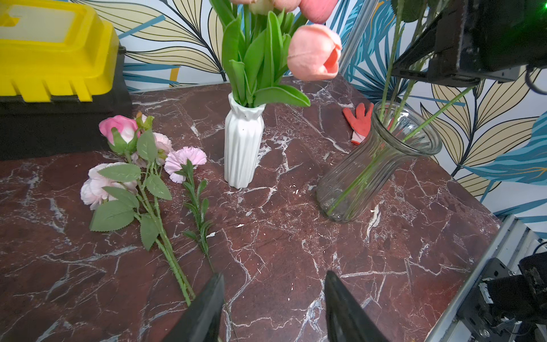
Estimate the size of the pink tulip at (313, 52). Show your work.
Actual size ≈ 4.0 cm
Edges: (288, 49), (340, 57)
Apparent size = √((340 - 288)² + (57 - 49)²) = 53 px
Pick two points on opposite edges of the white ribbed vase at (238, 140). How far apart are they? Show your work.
Actual size ≈ 5.7 cm
Edges: (224, 139), (260, 143)
Apparent size = √((260 - 224)² + (143 - 139)²) = 36 px
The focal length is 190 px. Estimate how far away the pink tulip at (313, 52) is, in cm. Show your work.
Distance = focal length × actual size / apparent size = 190 × 4.0 / 53 = 14.3 cm
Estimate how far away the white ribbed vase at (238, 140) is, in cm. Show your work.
Distance = focal length × actual size / apparent size = 190 × 5.7 / 36 = 30.1 cm
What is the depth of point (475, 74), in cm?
17.2
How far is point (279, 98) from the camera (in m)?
0.204
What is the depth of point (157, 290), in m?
0.275
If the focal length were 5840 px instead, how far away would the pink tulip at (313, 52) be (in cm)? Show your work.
Distance = focal length × actual size / apparent size = 5840 × 4.0 / 53 = 440.8 cm
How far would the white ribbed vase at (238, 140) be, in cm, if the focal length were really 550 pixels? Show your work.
Distance = focal length × actual size / apparent size = 550 × 5.7 / 36 = 87.1 cm
